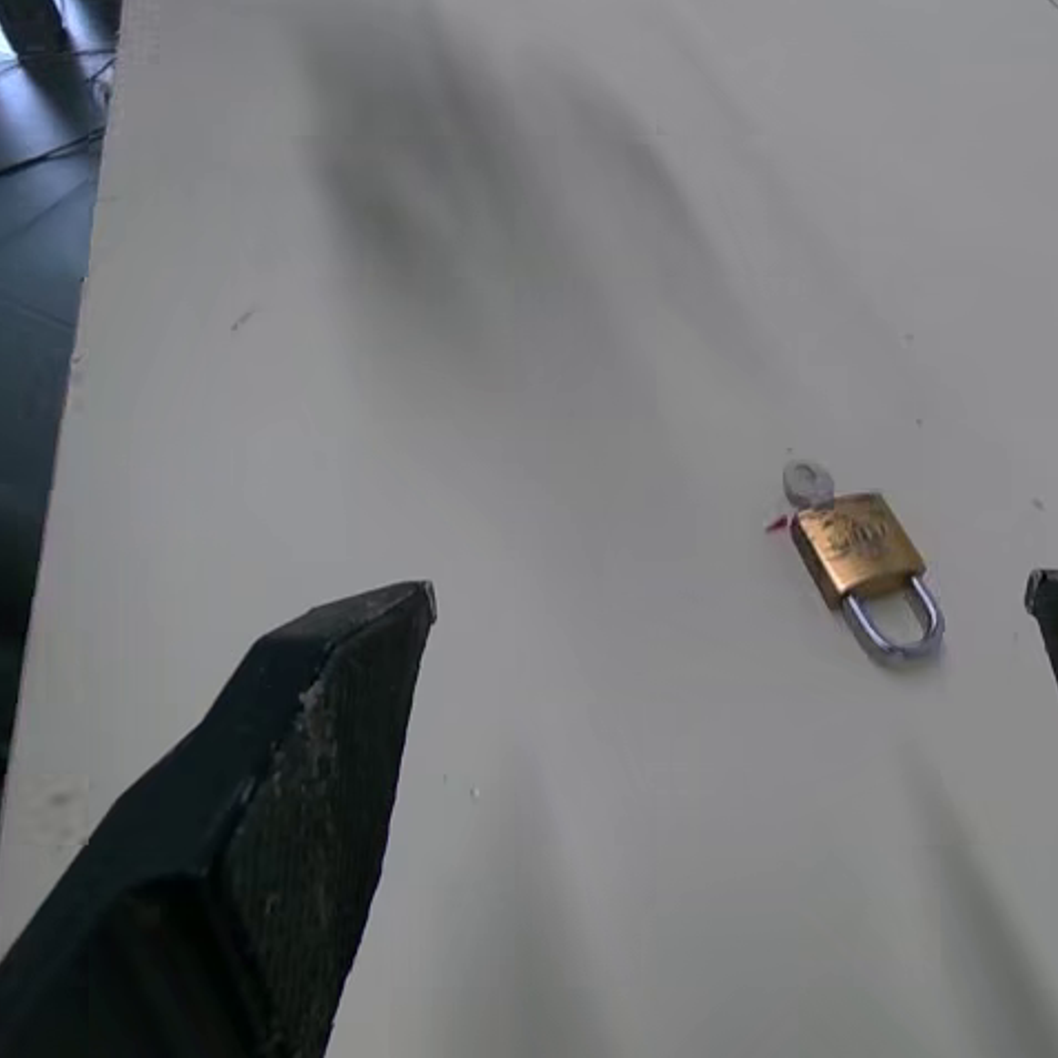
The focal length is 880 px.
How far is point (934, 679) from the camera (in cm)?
19.1
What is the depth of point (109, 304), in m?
0.23
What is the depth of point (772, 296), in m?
0.26
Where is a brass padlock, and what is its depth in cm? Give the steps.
Location: (861, 557)
Edge pixels: (831, 501), (915, 657)
Size in pixels = √((915 - 831)² + (657 - 501)²) = 177 px
Actual size ≈ 4.0 cm
Distance from the camera = focal length · actual size / size in pixels = 880 · 4.0 / 177 = 19.9 cm
